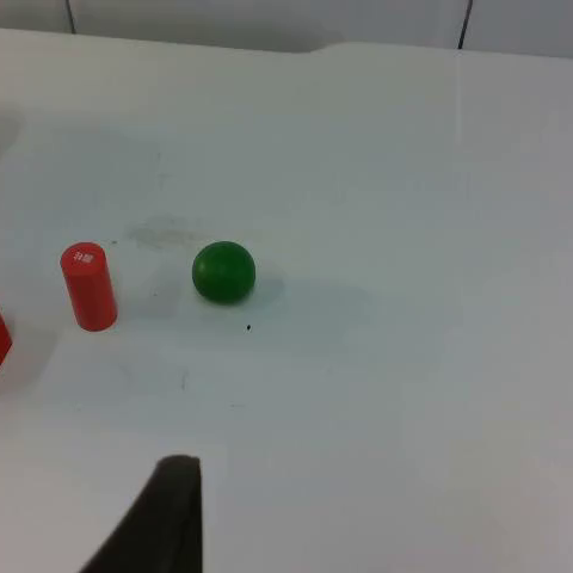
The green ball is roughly 42 mm across.
